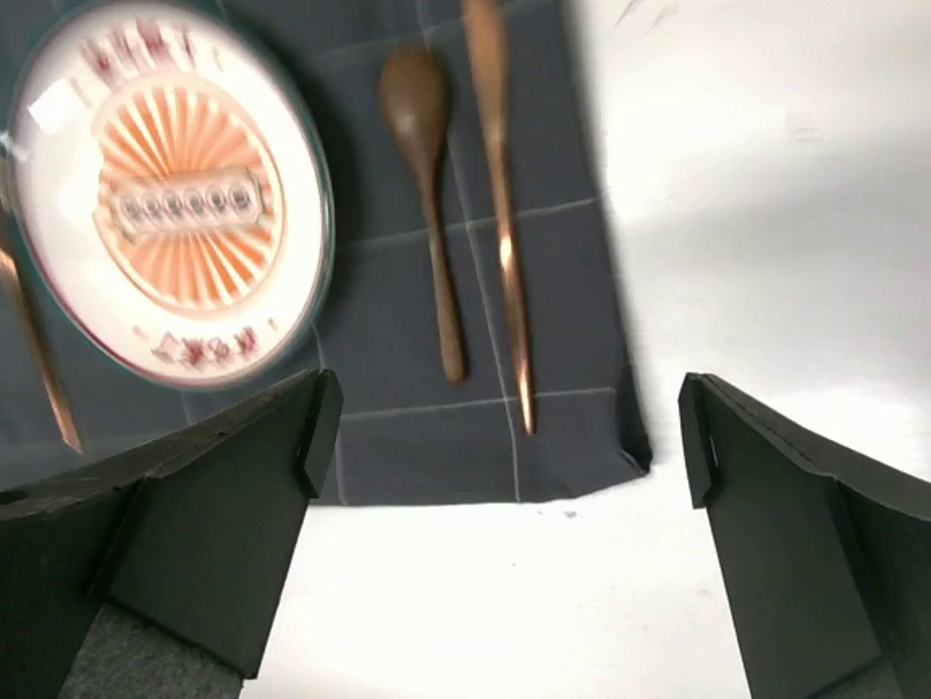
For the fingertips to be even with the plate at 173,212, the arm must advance 173 mm.
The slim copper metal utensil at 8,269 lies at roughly 379 mm from the camera.
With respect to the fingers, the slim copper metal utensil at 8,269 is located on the left.
